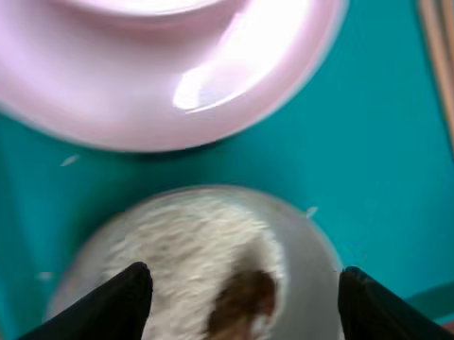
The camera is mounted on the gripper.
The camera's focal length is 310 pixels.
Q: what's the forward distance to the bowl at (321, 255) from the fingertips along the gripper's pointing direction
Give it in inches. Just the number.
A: 2.1
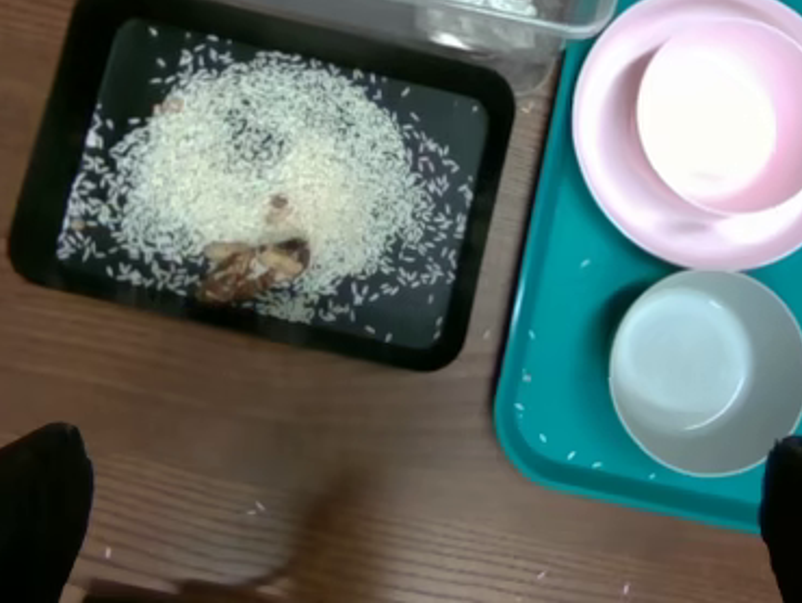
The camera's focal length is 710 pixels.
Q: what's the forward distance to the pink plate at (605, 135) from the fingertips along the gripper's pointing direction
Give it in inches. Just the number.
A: 14.1
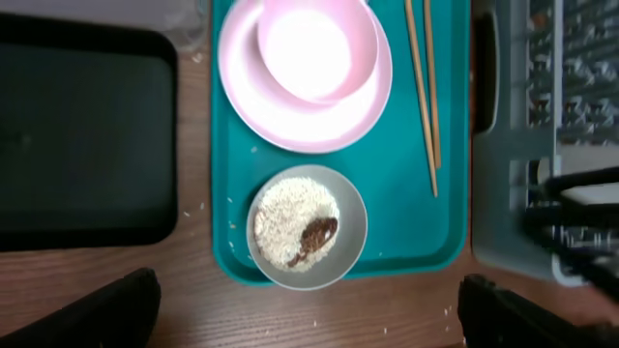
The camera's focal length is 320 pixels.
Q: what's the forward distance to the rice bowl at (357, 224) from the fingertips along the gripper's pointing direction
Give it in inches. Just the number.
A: 8.0
